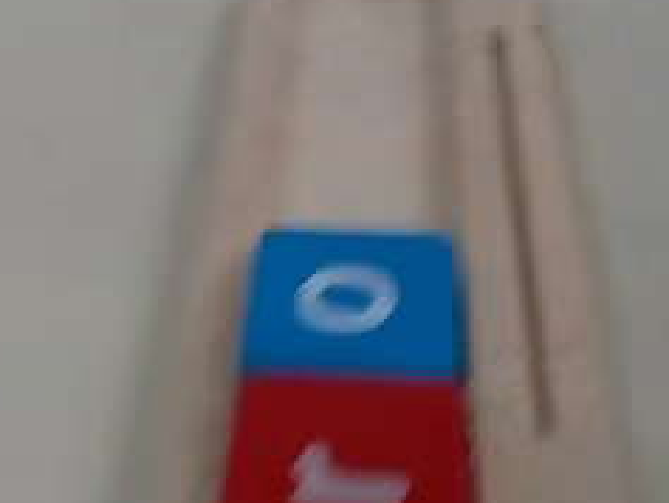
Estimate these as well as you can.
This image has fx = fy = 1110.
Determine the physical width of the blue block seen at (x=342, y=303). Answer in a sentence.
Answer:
A gripper closing on the blue block seen at (x=342, y=303) needs an opening of about 3 centimetres.
